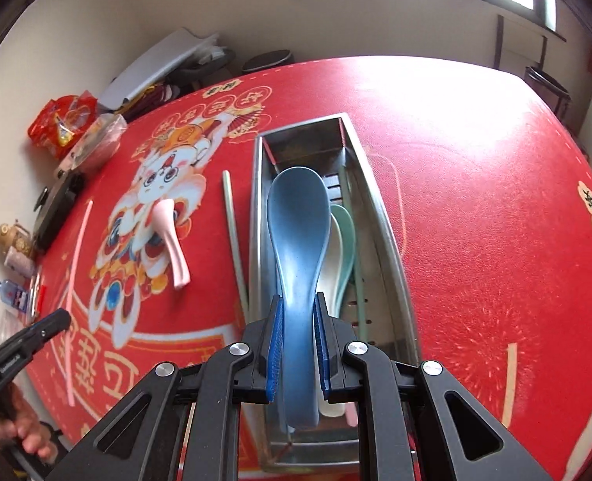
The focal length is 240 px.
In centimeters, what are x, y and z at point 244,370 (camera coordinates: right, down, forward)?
(-1.7, 4.3, 7.1)

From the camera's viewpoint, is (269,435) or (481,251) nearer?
(269,435)

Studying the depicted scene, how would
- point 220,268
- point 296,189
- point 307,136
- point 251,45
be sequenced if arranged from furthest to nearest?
point 251,45
point 307,136
point 220,268
point 296,189

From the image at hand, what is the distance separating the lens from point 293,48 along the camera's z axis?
89.7 cm

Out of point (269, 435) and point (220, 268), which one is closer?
point (269, 435)

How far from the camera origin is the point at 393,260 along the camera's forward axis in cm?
13.4

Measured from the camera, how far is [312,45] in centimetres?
87.1

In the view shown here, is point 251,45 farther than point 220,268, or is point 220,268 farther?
point 251,45

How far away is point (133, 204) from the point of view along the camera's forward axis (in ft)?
1.024

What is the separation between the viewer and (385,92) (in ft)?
0.946

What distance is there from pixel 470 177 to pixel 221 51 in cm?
105.7

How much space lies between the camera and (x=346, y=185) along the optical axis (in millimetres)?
217

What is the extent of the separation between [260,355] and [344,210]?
4.96 inches

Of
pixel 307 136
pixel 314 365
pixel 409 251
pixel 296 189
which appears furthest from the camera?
pixel 307 136

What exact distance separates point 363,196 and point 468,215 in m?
0.100

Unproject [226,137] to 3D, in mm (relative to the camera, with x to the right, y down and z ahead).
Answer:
(-100, -150, 319)

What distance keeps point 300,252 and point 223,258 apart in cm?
11.4

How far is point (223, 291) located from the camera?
20.0cm

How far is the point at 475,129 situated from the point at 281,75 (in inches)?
14.18

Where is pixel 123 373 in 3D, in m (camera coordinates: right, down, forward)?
(-0.188, 0.143, 0.181)

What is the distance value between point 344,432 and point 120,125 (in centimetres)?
71.1

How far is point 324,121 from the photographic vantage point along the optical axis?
0.718ft

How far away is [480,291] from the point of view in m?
0.143
